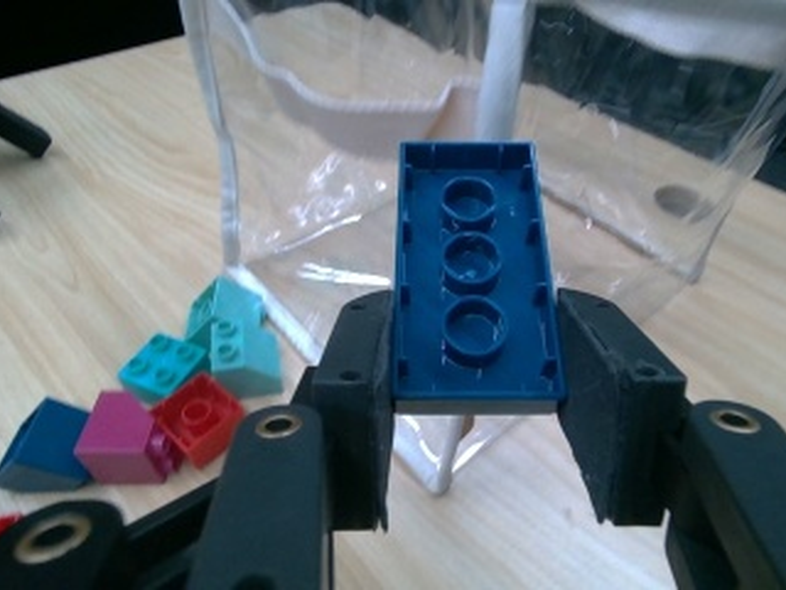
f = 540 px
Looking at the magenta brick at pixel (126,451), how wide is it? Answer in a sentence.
My estimate is 34 mm.
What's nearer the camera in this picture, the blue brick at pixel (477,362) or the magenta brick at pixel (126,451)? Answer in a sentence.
The blue brick sits closer.
